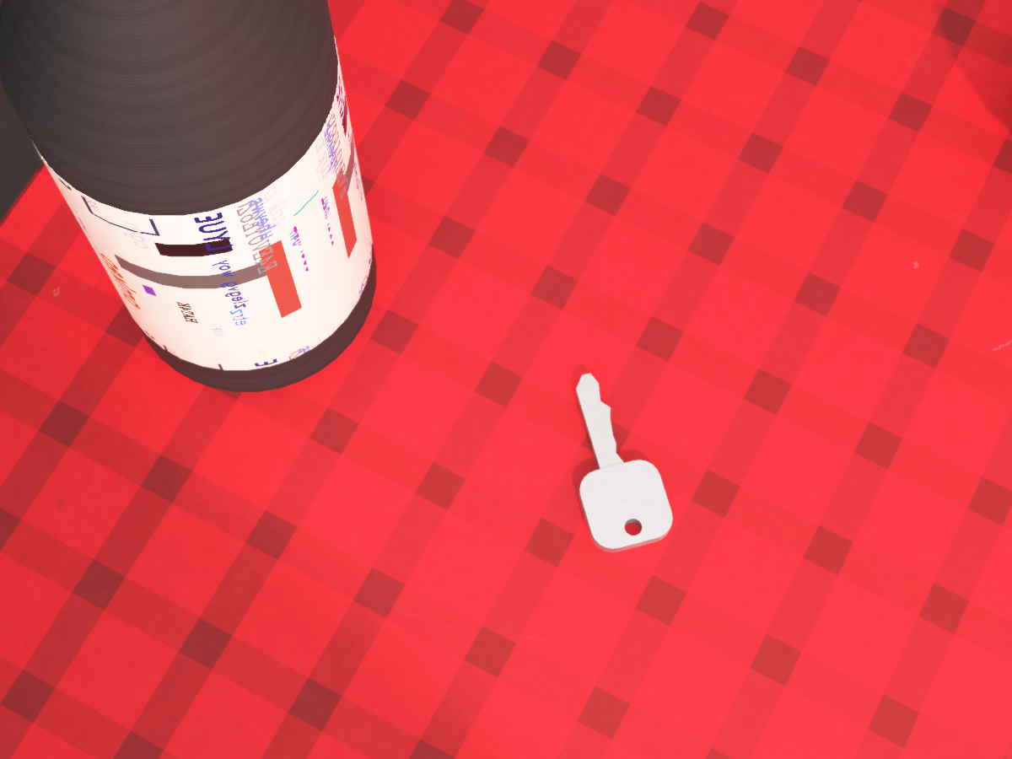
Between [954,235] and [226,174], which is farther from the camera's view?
[954,235]

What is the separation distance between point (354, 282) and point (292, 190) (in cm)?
6.2

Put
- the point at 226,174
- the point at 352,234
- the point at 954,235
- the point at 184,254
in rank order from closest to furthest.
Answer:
the point at 226,174
the point at 184,254
the point at 352,234
the point at 954,235

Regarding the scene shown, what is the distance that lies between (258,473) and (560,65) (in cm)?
13.1

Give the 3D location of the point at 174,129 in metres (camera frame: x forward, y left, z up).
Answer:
(0.271, 0.056, 0.042)

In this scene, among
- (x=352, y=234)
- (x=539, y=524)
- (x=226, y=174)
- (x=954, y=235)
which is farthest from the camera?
(x=954, y=235)

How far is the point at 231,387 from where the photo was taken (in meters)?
0.376

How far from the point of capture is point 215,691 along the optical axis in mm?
354

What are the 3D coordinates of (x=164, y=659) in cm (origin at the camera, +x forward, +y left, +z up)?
(35.7, 7.6, -6.3)

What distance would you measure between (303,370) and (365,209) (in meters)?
0.043

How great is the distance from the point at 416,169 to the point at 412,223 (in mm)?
15

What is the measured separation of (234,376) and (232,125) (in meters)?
0.105

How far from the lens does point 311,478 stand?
37.1 cm

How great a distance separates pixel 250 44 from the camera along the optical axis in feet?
0.884

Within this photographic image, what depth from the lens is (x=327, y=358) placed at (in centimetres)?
37.8

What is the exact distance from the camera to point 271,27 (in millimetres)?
272

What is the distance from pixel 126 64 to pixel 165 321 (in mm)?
91

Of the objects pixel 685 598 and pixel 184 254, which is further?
pixel 685 598

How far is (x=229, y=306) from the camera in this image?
13.02 inches

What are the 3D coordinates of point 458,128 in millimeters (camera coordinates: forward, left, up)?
(403, 12, 63)

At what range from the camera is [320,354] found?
0.372 metres

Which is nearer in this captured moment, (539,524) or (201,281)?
(201,281)

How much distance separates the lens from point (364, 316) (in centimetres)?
38.3
